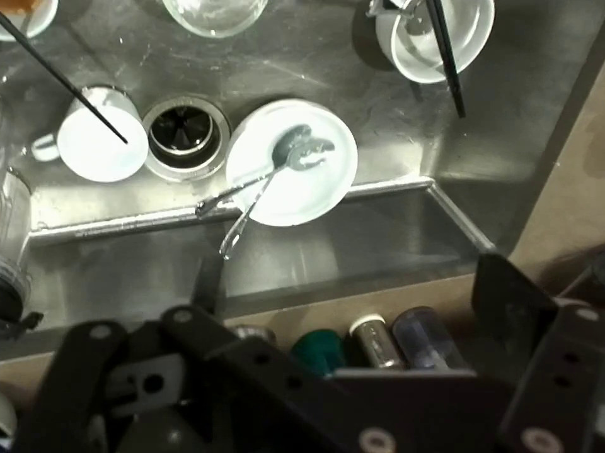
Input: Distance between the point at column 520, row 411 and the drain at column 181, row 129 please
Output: 59.5 cm
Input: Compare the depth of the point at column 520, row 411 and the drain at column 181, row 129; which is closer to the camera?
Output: The point at column 520, row 411
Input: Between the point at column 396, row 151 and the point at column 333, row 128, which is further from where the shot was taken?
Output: The point at column 396, row 151
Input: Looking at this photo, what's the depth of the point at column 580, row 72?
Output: 47.9 cm
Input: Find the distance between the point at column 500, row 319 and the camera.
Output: 14.8 cm
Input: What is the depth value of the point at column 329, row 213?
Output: 70.8 cm
